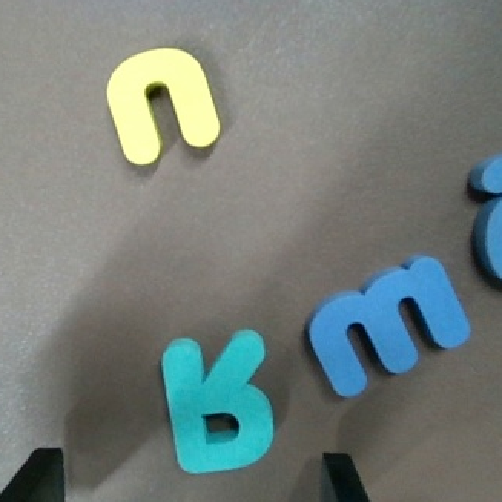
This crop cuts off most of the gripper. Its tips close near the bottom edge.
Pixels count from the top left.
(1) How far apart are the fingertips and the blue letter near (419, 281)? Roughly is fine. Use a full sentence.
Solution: From the end effector fingertips to the blue letter near (419, 281) it is 0.08 meters.
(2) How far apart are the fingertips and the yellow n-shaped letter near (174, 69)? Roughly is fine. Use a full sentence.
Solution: From the end effector fingertips to the yellow n-shaped letter near (174, 69) it is 0.11 meters.
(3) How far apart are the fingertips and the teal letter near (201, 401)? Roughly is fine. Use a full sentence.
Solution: From the end effector fingertips to the teal letter near (201, 401) it is 0.03 meters.
